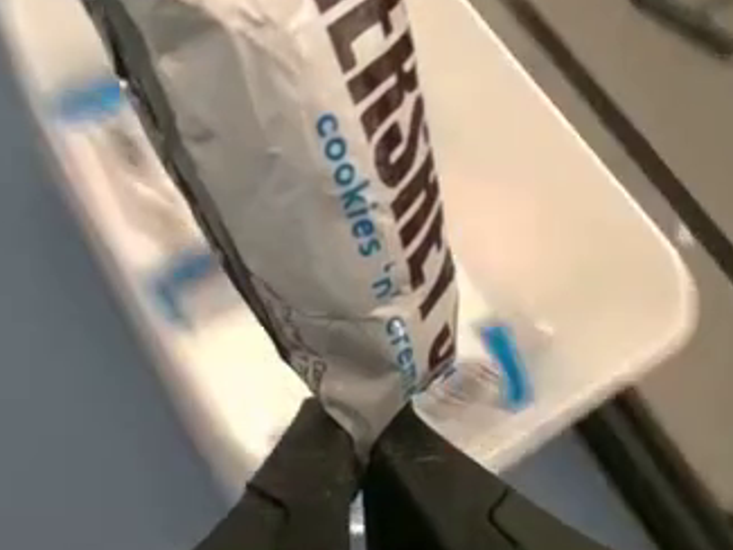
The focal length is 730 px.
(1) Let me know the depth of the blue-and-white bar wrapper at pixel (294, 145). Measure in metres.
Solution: About 0.069 m.
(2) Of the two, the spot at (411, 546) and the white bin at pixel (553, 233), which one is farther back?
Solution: Probably the white bin at pixel (553, 233).
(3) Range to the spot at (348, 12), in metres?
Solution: That's 0.067 m.
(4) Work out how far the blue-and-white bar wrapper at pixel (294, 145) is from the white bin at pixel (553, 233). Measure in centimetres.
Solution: My estimate is 19.6 cm.
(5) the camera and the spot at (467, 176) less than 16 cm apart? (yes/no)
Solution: no
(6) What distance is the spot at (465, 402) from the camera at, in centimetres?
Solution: About 24.1 cm.
